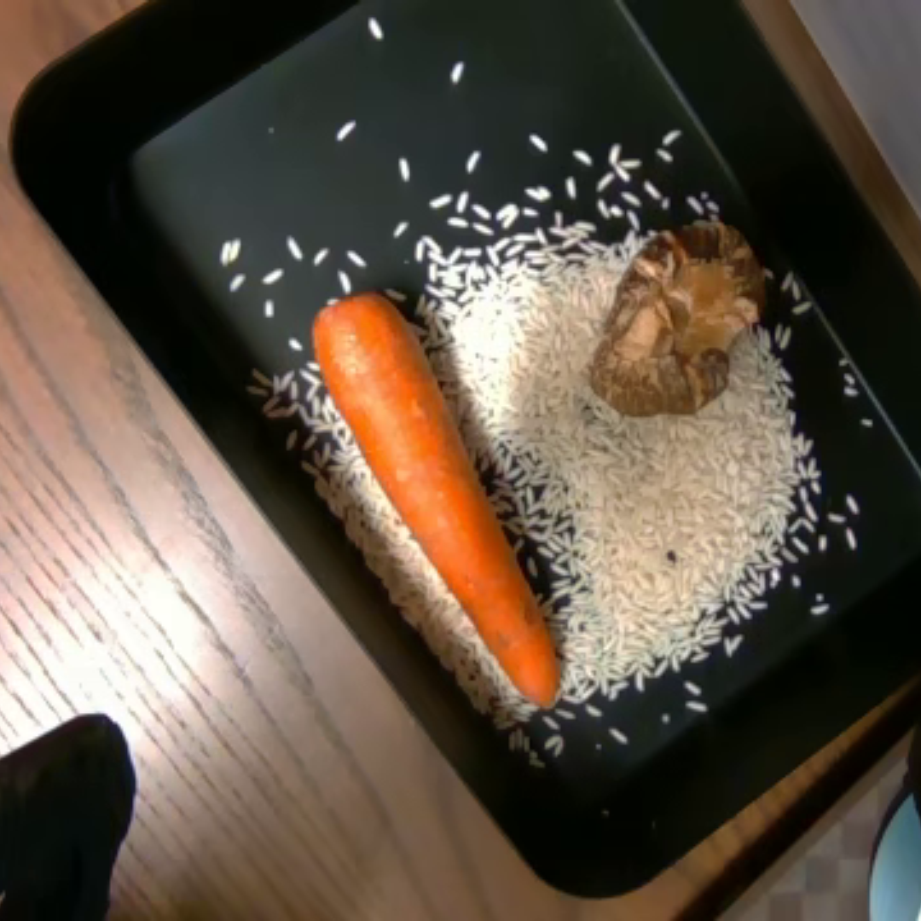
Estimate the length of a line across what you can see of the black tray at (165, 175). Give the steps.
Physical size ~ 19.4 cm
Edges: (277, 526), (816, 136)
Size in the image = sqrt((816 - 277)**2 + (526 - 136)**2) = 665 px
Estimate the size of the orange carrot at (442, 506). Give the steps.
Physical size ~ 13.2 cm
Edges: (341, 303), (541, 703)
Size in the image = sqrt((541 - 341)**2 + (703 - 303)**2) = 447 px
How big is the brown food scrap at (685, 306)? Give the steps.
Physical size ~ 6.2 cm
Edges: (633, 415), (725, 226)
Size in the image = sqrt((725 - 633)**2 + (415 - 226)**2) = 210 px
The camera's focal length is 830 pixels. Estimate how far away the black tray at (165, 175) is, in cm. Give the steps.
Distance from the camera = focal length * physical size / size in the image = 830 * 19.4 / 665 = 24.2 cm
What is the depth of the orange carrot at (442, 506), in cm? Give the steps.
Distance from the camera = focal length * physical size / size in the image = 830 * 13.2 / 447 = 24.5 cm
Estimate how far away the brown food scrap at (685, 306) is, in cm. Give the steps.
Distance from the camera = focal length * physical size / size in the image = 830 * 6.2 / 210 = 24.5 cm
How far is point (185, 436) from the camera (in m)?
0.252
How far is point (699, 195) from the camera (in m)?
0.266
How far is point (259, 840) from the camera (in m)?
0.261
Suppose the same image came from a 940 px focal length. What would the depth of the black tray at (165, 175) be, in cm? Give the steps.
Distance from the camera = focal length * physical size / size in the image = 940 * 19.4 / 665 = 27.4 cm
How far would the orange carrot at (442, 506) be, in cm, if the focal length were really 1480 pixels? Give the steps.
Distance from the camera = focal length * physical size / size in the image = 1480 * 13.2 / 447 = 43.7 cm
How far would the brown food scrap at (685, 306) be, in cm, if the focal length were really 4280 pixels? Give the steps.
Distance from the camera = focal length * physical size / size in the image = 4280 * 6.2 / 210 = 126.4 cm
